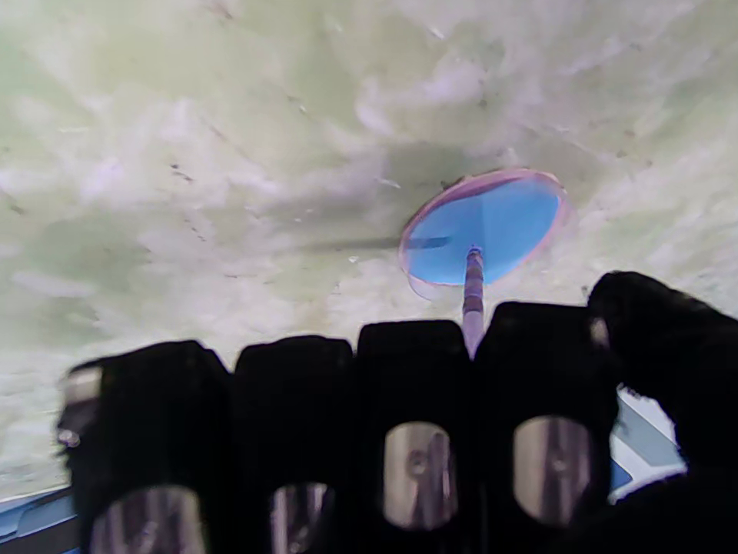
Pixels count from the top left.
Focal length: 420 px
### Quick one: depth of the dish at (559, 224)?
8.6 in

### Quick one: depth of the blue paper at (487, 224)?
7.9 in

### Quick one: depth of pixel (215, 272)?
7.6 in

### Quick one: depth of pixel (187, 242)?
6.8 in

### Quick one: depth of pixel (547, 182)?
7.3 in

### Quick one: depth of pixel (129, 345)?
8.9 in

